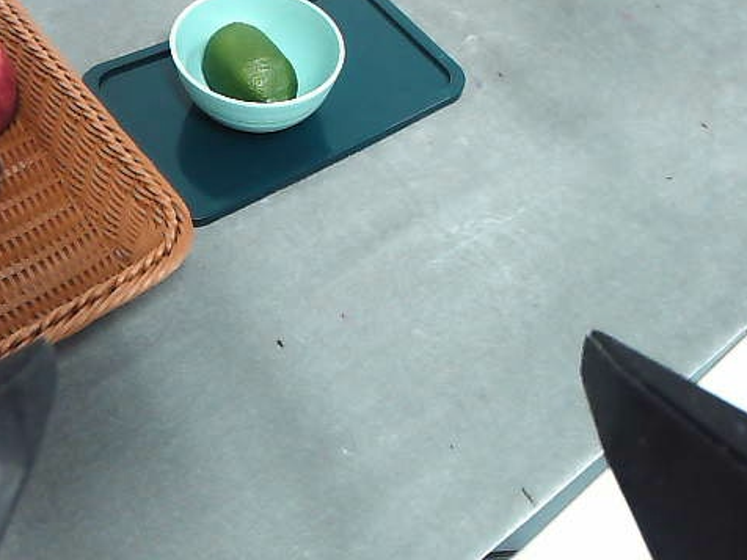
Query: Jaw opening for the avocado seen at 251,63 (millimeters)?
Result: 66
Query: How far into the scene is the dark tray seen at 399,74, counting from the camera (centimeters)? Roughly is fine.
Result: 57
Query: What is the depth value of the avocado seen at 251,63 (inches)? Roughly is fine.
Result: 20
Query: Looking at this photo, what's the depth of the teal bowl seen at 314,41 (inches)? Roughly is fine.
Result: 21
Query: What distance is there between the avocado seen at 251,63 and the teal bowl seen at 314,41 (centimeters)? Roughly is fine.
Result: 5
